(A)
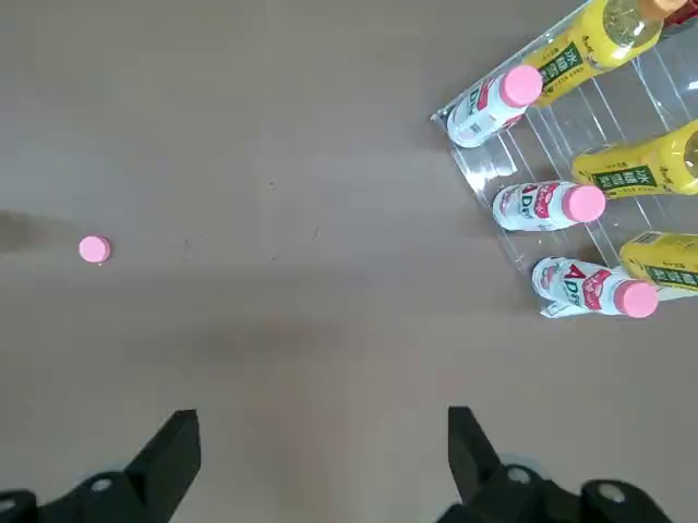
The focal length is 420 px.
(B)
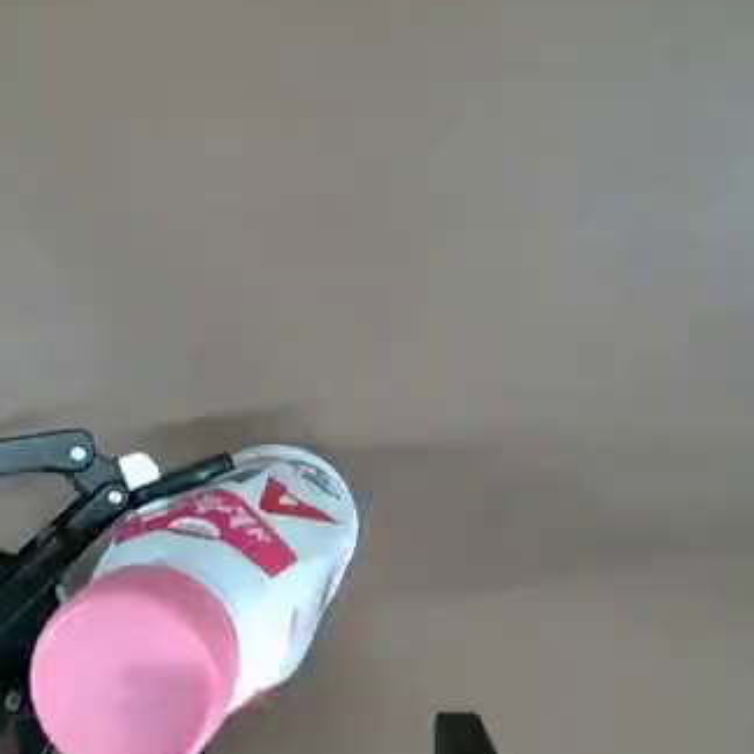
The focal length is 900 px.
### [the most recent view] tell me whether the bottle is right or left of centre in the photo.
Left

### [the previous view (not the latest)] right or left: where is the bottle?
Right

